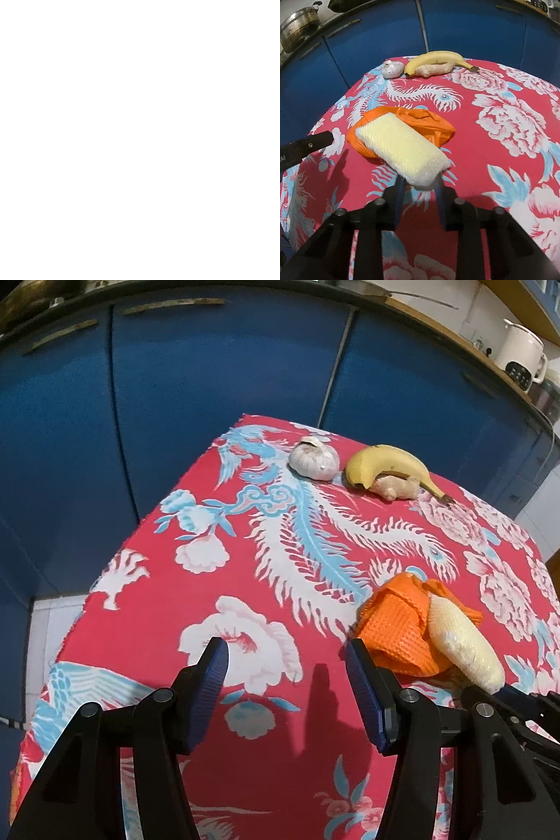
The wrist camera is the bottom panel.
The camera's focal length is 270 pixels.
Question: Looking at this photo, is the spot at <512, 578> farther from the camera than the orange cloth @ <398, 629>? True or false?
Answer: True.

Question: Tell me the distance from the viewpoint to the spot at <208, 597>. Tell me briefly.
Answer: Maybe 0.170 meters.

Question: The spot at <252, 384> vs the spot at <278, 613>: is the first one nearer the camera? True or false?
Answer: False.

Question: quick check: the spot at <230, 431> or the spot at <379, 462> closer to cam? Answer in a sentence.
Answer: The spot at <379, 462> is nearer.

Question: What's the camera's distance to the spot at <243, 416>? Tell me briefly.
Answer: 0.381 meters from the camera.

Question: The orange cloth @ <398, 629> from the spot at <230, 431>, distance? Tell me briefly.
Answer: About 0.323 meters, straight-line.

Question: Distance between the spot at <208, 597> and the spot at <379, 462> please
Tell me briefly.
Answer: Around 0.244 meters.

